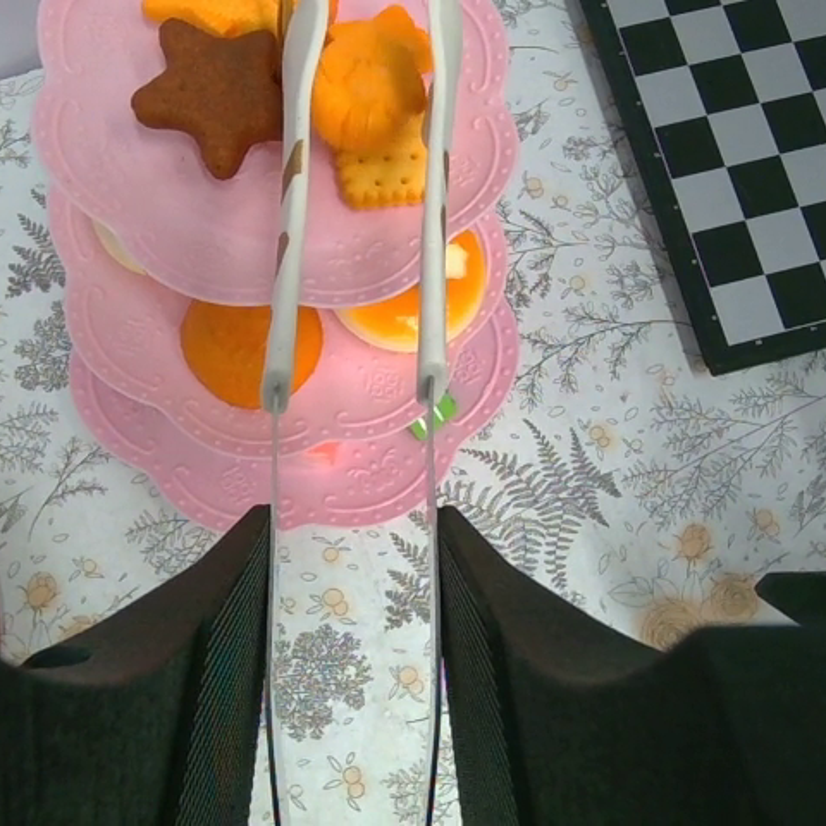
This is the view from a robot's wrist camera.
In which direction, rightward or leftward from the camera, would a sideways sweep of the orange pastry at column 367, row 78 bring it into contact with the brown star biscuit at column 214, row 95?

leftward

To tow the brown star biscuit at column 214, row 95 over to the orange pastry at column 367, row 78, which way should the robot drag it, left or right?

right

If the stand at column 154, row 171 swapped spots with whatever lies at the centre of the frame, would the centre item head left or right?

left

